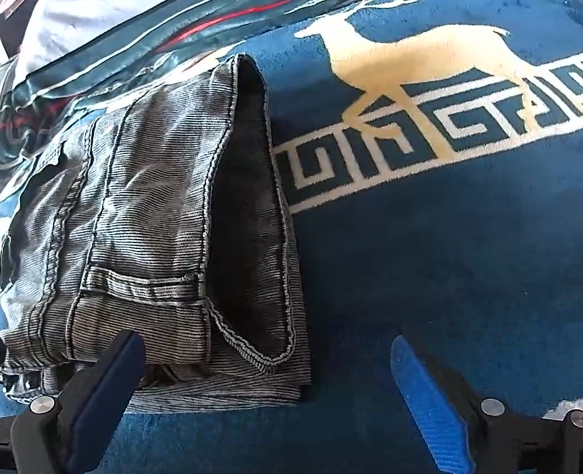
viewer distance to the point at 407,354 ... 10 cm
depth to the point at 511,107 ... 17 cm
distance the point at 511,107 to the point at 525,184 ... 6 cm
